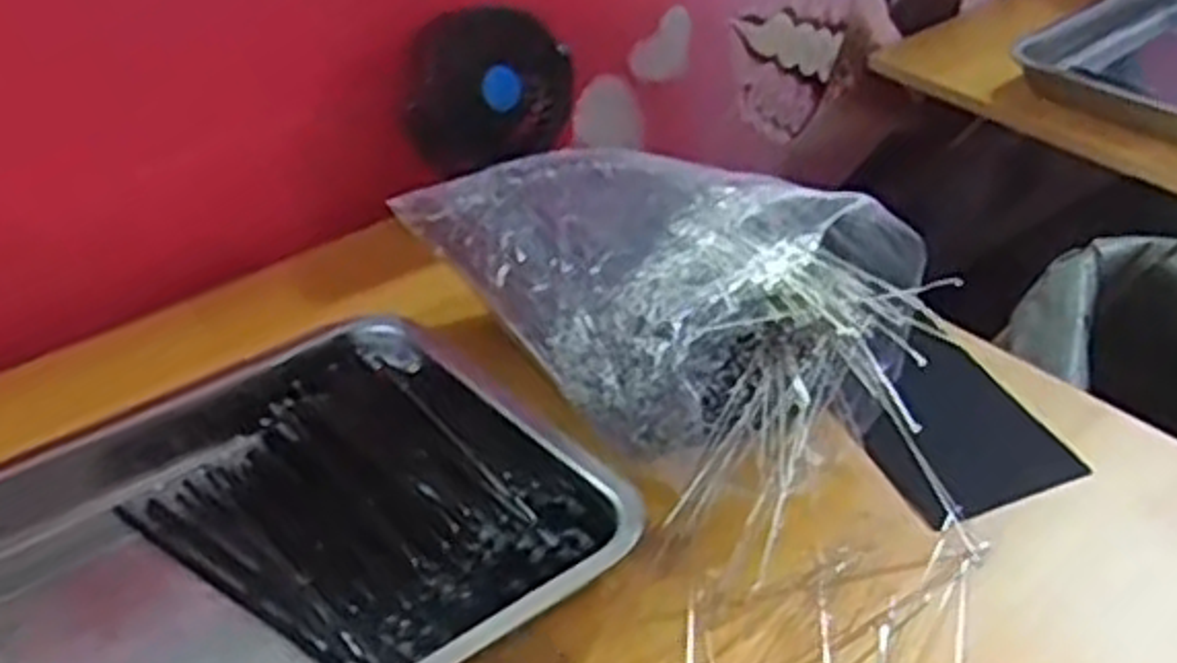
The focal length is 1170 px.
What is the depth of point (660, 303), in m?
0.577
